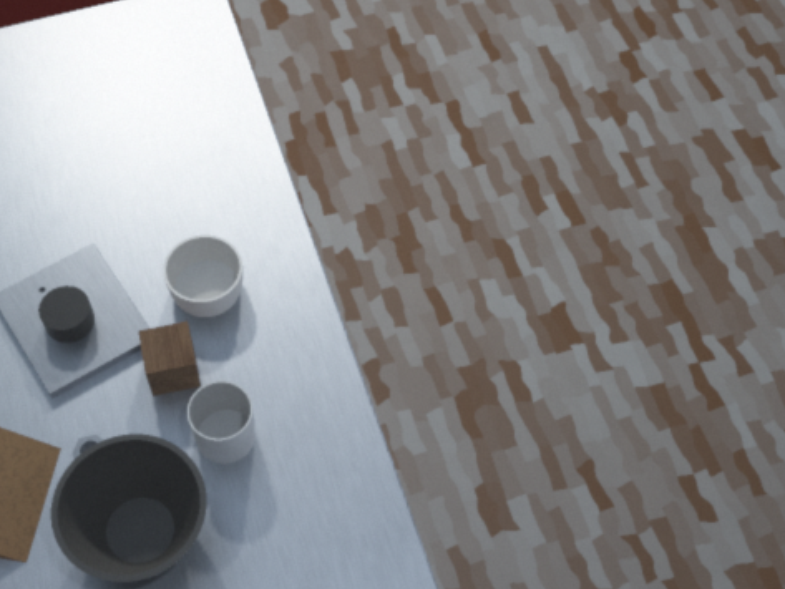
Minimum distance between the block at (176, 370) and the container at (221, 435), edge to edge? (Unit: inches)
1.0 inches.
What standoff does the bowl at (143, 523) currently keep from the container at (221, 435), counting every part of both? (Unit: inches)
0.8 inches.
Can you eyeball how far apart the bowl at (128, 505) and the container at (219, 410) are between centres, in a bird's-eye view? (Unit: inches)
4.1 inches.
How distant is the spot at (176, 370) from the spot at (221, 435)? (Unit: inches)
2.6 inches.
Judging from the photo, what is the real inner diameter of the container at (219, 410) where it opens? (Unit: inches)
1.9 inches.
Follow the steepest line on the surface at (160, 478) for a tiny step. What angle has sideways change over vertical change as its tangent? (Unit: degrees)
29°.
